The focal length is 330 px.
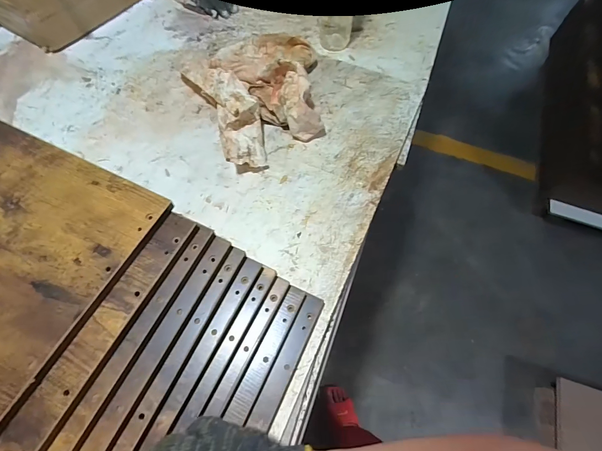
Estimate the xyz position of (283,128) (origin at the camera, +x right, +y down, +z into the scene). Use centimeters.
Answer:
(-3.0, -16.6, 55.6)

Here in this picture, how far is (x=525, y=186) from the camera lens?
1.492m

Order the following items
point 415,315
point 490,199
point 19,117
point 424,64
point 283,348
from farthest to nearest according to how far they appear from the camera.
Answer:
point 490,199, point 415,315, point 424,64, point 19,117, point 283,348

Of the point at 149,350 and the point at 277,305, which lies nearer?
the point at 149,350

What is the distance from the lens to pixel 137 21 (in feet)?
2.240

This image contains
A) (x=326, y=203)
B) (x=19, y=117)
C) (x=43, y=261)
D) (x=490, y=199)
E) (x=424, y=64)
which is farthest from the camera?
(x=490, y=199)

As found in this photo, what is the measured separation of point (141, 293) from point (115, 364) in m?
0.067

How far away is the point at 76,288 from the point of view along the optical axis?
0.305 metres

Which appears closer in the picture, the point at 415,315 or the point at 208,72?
the point at 208,72

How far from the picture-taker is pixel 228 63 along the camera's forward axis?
1.928ft

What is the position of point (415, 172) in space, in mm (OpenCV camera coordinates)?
(652, -300, 1851)

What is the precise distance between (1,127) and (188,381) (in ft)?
1.235

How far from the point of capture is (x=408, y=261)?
1401 mm

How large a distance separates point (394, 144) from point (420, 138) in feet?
4.821

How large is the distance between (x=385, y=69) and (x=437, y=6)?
9.63 inches

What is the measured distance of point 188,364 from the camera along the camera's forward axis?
1.094 feet

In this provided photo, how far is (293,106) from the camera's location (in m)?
0.506

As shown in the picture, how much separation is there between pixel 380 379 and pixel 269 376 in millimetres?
972

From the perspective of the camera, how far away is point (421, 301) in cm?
134.5

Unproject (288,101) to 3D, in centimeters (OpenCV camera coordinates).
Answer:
(-2.0, -19.8, 51.6)

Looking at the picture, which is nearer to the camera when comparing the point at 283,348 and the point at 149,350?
the point at 149,350

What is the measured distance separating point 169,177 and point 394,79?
1.472 feet

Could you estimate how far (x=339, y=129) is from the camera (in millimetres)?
558
